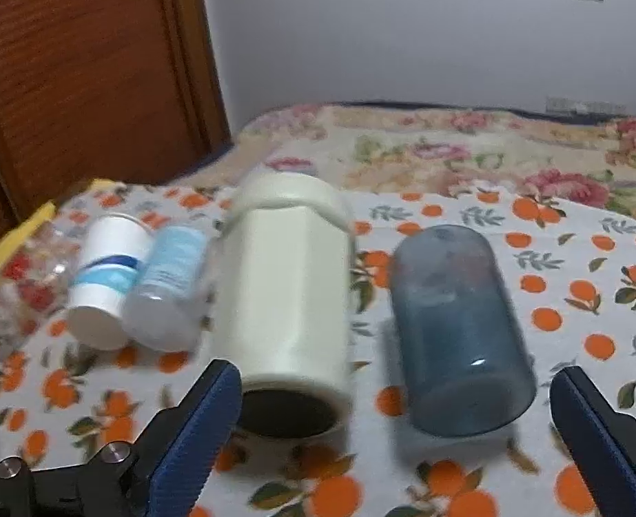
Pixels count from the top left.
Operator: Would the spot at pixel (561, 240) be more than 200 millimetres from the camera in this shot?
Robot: yes
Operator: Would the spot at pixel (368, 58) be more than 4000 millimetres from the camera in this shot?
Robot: no
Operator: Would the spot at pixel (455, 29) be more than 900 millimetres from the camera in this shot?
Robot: yes
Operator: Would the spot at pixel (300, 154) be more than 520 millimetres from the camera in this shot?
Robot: yes
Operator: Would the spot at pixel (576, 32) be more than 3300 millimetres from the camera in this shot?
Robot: no
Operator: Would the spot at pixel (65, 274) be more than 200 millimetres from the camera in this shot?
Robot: yes
